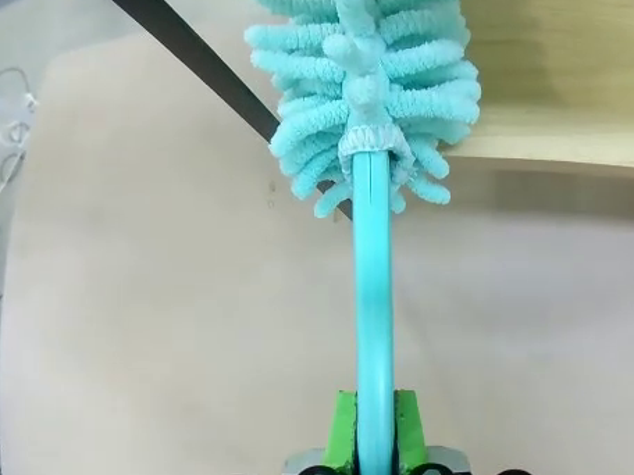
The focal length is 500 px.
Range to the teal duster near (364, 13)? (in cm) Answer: about 12.7cm
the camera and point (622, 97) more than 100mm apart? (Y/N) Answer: Y
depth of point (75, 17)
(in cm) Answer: about 181.2cm
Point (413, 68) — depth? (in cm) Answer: about 13.1cm
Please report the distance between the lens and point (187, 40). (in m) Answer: about 0.127m
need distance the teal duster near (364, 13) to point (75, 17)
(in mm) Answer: about 2161mm
